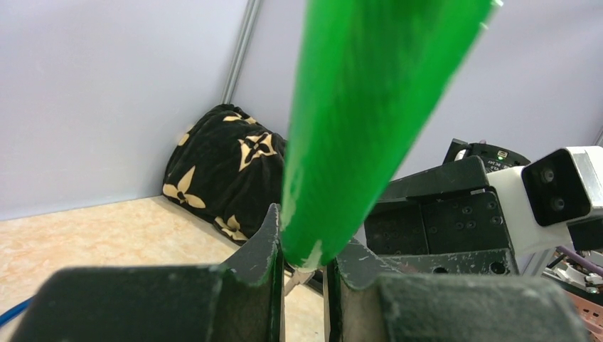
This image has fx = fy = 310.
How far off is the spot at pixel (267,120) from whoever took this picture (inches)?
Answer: That's 41.0 in.
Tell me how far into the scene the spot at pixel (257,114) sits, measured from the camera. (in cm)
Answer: 105.3 cm.
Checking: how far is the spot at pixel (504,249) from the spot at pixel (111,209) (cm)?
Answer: I get 86.2 cm.
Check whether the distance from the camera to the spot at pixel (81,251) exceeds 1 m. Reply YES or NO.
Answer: NO
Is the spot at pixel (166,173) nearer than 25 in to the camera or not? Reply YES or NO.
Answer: NO
